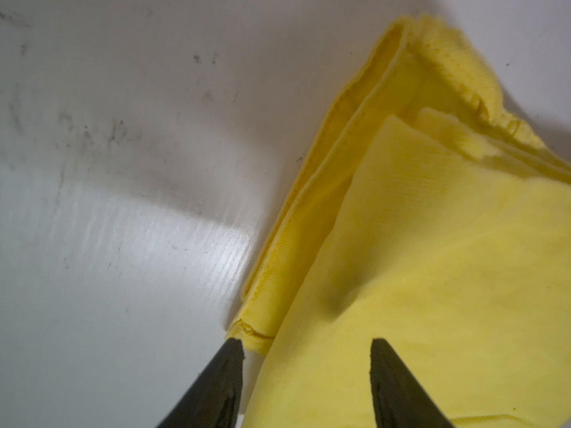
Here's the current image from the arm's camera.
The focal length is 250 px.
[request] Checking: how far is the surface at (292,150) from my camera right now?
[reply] It's 12.2 cm away.
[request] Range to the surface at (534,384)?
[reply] Its depth is about 19.7 cm.
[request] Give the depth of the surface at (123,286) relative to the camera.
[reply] 13.4 cm, roughly.
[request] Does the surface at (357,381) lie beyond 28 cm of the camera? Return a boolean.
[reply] false
